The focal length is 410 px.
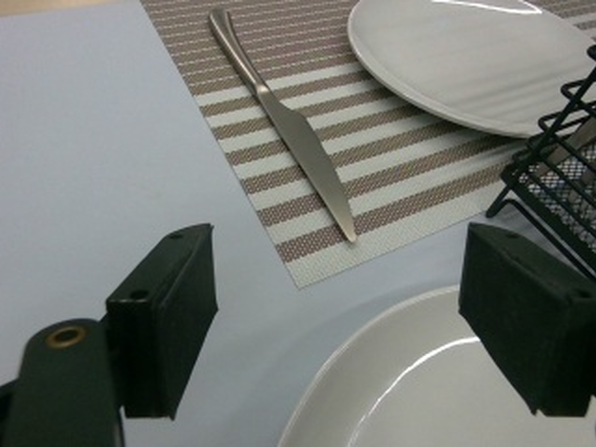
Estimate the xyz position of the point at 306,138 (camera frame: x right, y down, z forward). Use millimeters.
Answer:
(5, -50, 240)

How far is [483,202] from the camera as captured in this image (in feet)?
0.74

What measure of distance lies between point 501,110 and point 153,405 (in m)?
0.28

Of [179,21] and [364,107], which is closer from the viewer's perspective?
[364,107]

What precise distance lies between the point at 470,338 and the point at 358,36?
0.735 feet

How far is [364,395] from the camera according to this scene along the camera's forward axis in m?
0.15

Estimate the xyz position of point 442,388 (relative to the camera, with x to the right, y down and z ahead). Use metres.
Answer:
(0.057, 0.065, 0.158)

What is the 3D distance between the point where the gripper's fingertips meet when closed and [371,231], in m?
0.10

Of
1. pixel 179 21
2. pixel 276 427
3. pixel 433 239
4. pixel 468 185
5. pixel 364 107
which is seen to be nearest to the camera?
pixel 276 427

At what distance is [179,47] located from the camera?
0.29 meters

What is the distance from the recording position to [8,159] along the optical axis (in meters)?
0.22

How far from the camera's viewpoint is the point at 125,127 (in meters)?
0.24

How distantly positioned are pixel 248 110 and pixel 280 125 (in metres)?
0.03

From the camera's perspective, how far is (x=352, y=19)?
30.2cm

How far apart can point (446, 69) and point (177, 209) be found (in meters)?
0.22

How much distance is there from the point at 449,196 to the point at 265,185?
0.10 meters

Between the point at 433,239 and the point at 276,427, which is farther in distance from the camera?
the point at 433,239

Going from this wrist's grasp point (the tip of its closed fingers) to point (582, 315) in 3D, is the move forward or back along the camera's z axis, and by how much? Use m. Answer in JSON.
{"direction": "back", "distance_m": 0.048}

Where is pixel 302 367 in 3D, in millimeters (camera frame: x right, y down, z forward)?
(2, 59, 164)

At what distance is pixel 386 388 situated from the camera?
153 millimetres

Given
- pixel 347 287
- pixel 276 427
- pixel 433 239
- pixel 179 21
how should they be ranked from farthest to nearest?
pixel 179 21 > pixel 433 239 > pixel 347 287 > pixel 276 427

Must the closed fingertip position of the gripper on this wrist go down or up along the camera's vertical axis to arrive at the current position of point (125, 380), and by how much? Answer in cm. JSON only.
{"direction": "down", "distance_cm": 1.9}

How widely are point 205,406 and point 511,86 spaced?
0.29 meters

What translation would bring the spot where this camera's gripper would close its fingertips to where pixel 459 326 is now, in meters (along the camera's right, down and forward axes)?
(0.055, 0.035, 0.052)

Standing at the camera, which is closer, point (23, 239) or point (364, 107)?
point (23, 239)

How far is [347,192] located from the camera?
0.728ft

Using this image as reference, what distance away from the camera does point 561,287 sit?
69mm
